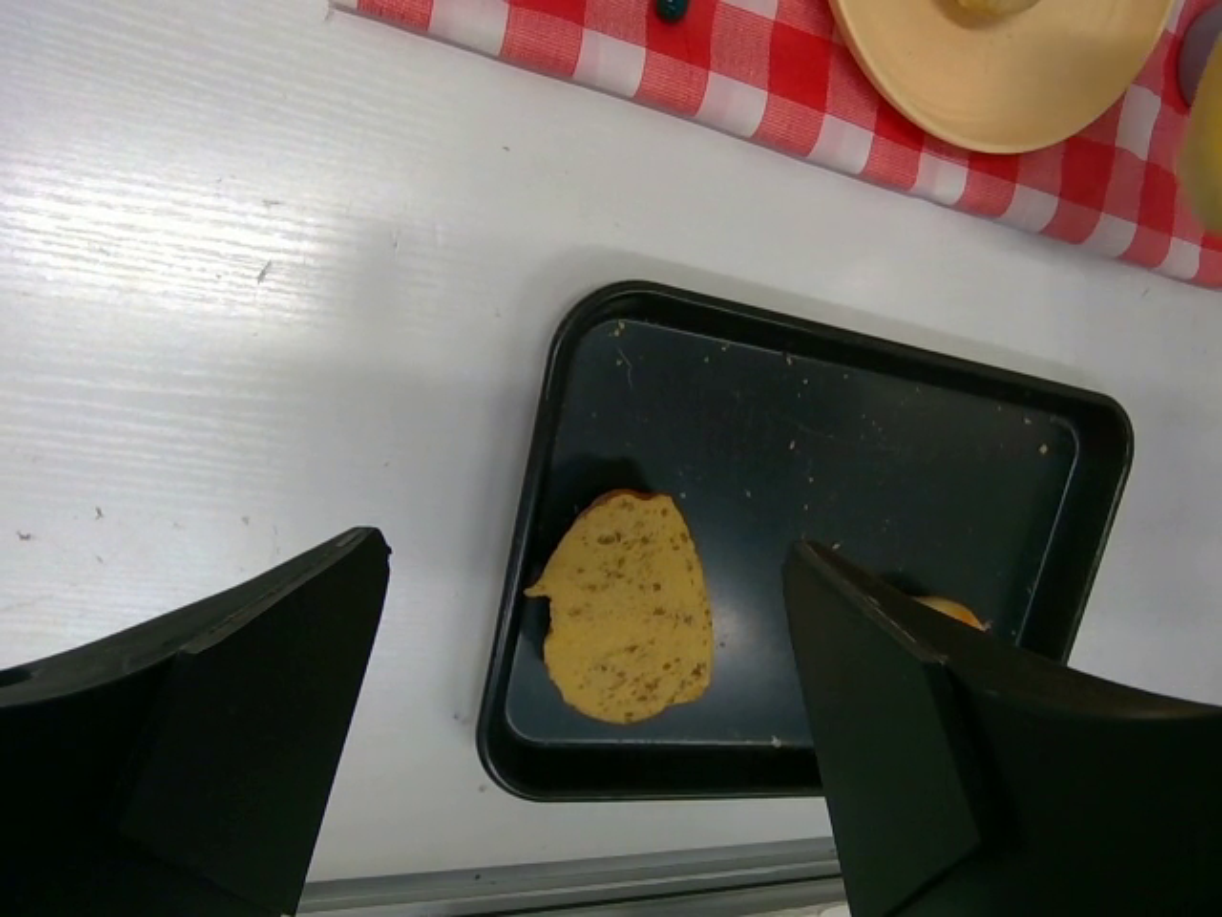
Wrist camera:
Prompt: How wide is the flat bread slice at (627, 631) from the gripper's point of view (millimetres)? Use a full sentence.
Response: The physical width of the flat bread slice at (627, 631) comes out to 75 millimeters.

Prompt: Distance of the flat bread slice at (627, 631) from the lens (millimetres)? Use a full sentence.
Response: In this image, the depth of the flat bread slice at (627, 631) is roughly 341 millimeters.

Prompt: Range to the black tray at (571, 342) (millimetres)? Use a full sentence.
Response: The range from the camera to the black tray at (571, 342) is 314 millimeters.

